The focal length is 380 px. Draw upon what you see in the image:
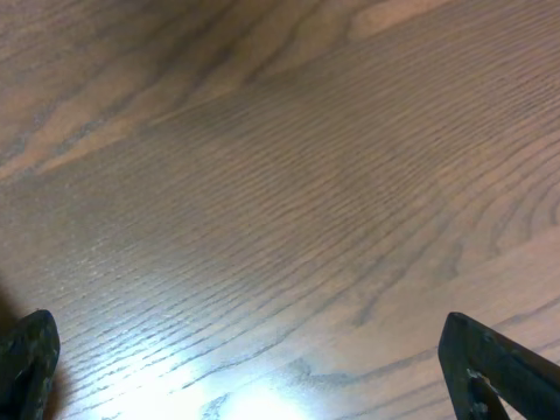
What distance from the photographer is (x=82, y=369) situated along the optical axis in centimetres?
22.9

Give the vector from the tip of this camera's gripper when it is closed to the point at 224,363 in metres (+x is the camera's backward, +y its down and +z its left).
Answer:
(-0.153, 0.067, 0.028)

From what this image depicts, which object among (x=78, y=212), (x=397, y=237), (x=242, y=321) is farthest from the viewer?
(x=397, y=237)

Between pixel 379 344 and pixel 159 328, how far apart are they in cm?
15.1

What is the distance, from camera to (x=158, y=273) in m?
0.237

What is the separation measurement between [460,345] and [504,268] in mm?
229

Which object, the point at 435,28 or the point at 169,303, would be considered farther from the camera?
the point at 435,28

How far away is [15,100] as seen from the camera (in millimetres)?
217

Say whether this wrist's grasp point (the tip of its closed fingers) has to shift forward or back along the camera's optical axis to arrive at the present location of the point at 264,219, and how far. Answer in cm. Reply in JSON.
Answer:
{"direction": "forward", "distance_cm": 15.6}

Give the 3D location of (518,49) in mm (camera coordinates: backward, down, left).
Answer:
(-286, -115, -170)

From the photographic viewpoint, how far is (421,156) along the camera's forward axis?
272 millimetres

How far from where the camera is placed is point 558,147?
0.294 metres

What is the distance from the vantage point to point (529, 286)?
0.292 meters

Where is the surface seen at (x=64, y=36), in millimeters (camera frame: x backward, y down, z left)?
(-222, -108, 134)

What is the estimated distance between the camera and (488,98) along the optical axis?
282 millimetres

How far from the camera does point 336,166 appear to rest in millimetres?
260

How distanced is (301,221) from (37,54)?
0.647ft

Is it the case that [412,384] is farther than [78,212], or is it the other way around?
[412,384]

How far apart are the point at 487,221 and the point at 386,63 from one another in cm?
13.3

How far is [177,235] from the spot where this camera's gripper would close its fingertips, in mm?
157

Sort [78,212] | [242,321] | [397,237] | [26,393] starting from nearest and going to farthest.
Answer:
[26,393]
[78,212]
[242,321]
[397,237]

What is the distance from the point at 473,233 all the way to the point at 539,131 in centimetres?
9.0

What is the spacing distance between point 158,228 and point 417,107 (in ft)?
0.637

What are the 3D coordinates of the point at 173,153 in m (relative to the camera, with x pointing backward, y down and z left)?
(-0.238, -0.036, 0.069)

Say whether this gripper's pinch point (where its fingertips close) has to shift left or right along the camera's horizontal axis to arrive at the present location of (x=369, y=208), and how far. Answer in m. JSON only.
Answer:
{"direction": "right", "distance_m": 0.069}

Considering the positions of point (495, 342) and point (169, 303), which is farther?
point (169, 303)

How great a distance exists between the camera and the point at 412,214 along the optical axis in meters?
0.272
